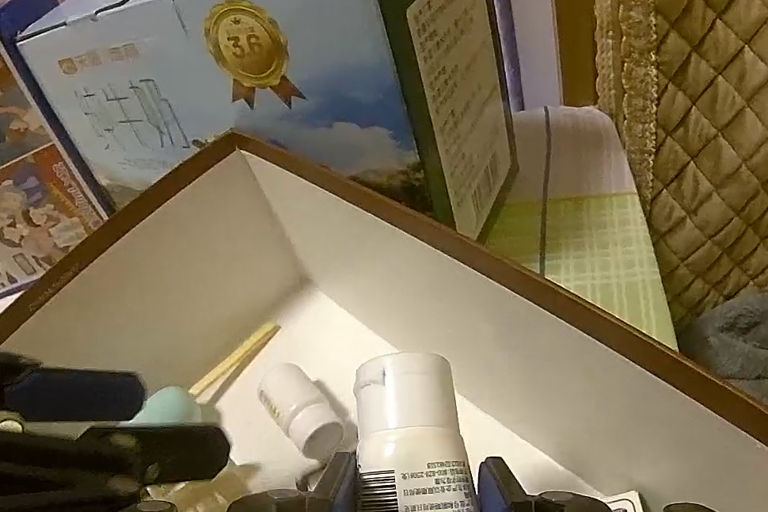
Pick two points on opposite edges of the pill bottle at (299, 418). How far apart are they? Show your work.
Actual size ≈ 2.8 cm
Endpoints: (284, 432), (328, 395)
Apparent size = sqrt((328 - 284)^2 + (432 - 395)^2) = 57 px
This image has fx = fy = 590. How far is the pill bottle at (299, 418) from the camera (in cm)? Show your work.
Depth = focal length * actual size / apparent size = 590 * 2.8 / 57 = 29.0 cm
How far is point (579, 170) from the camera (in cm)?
38.3
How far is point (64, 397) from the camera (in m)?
0.171
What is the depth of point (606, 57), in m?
0.370
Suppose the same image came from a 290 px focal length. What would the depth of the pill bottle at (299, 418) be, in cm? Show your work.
Depth = focal length * actual size / apparent size = 290 * 2.8 / 57 = 14.2 cm
